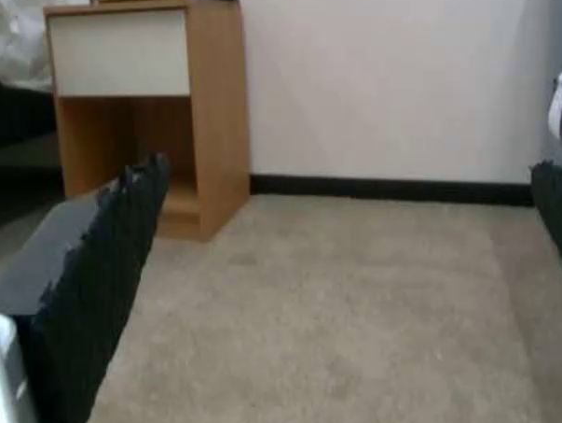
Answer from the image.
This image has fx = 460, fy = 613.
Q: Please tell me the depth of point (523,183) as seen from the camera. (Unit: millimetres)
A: The depth of point (523,183) is 1187 mm.
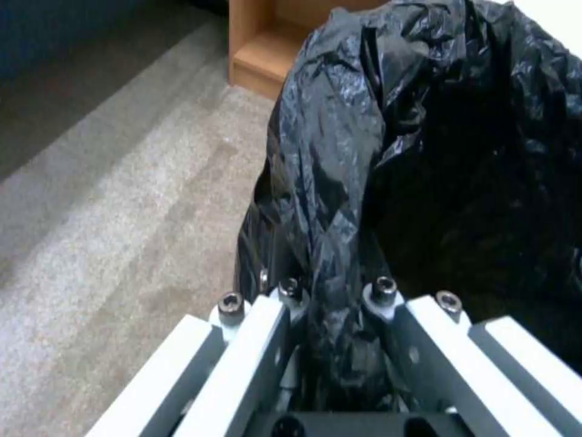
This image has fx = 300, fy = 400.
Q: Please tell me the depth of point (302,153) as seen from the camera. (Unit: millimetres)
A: The depth of point (302,153) is 115 mm.
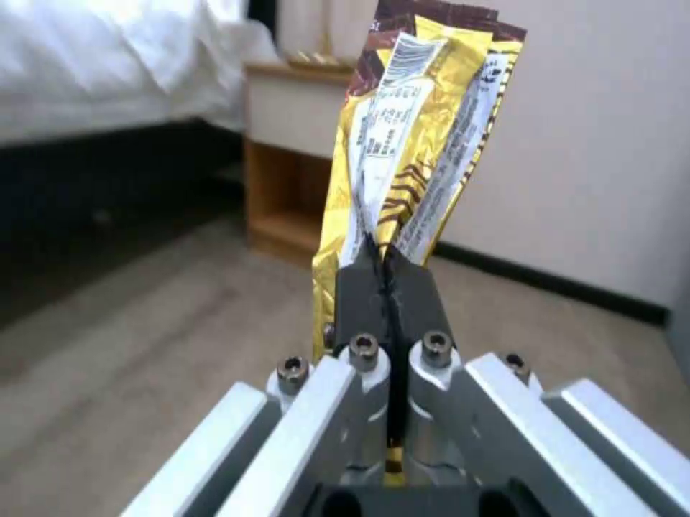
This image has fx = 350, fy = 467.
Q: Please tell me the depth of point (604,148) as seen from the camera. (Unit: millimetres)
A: The depth of point (604,148) is 959 mm.
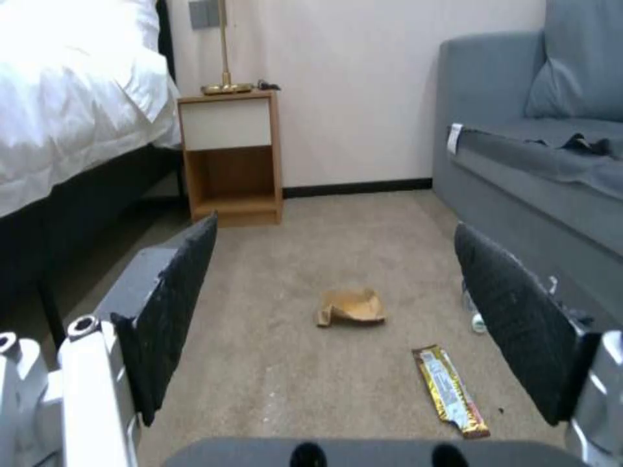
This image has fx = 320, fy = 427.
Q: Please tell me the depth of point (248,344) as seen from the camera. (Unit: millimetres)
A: The depth of point (248,344) is 811 mm.
